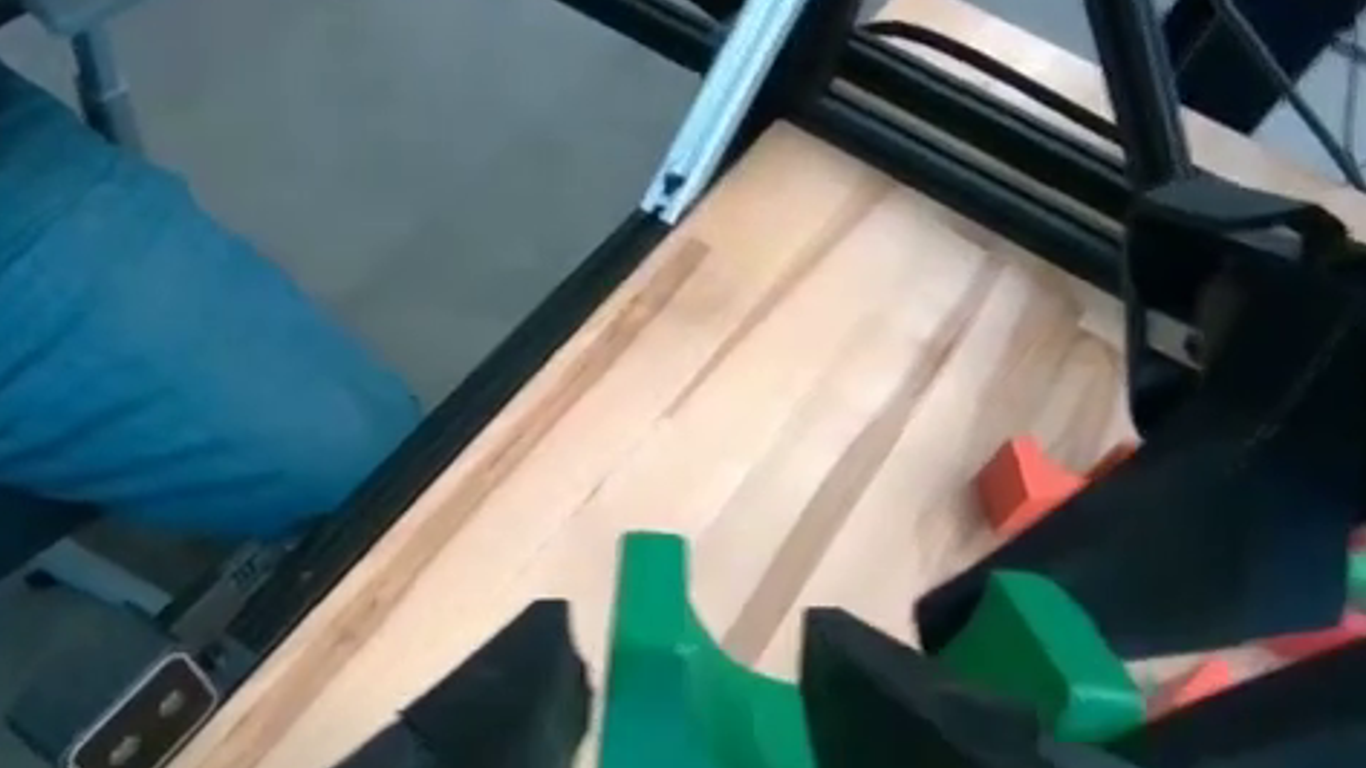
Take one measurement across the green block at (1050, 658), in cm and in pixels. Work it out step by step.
Physical size ≈ 2.3 cm
Opposite edges: (975, 609), (1142, 718)
Size in the image = √((1142 − 975)² + (718 − 609)²) = 199 px
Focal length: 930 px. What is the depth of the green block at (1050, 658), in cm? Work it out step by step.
Depth = focal length × physical size / size in the image = 930 × 2.3 / 199 = 10.7 cm
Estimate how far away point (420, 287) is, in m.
1.427
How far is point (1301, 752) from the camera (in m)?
0.096
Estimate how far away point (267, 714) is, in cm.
31.5
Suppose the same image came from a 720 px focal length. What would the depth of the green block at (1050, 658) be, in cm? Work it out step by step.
Depth = focal length × physical size / size in the image = 720 × 2.3 / 199 = 8.3 cm
